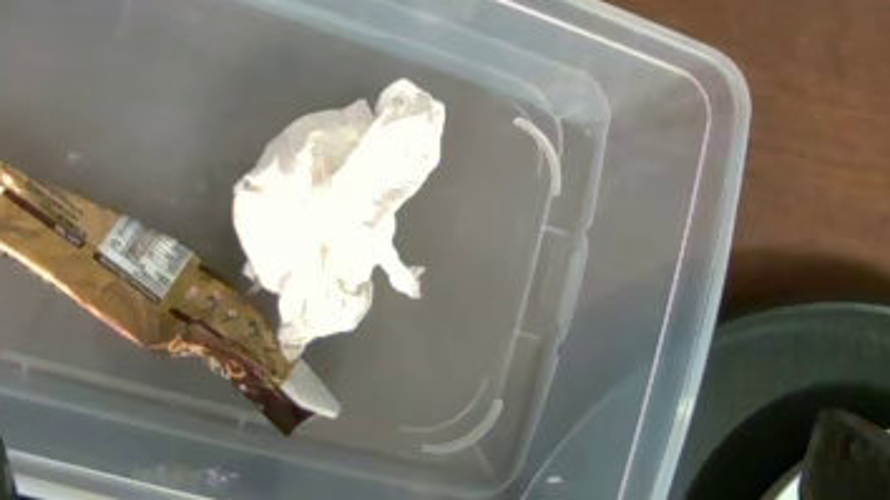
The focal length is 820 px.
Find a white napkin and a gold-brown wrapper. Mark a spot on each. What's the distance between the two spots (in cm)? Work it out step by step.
White napkin: at (348, 164), depth ≈ 30.0 cm
Gold-brown wrapper: at (124, 270), depth ≈ 29.9 cm
Gap in the image plane ≈ 9.1 cm
Depth gap = 30.0 - 29.9 = 0.1 cm
Straight-line distance = √(gap in the image plane² + depth gap²) = √(9.1² + 0.1²) = 9.1 cm
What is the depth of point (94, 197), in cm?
32.3
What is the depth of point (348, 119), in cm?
31.1
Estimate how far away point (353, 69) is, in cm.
34.9
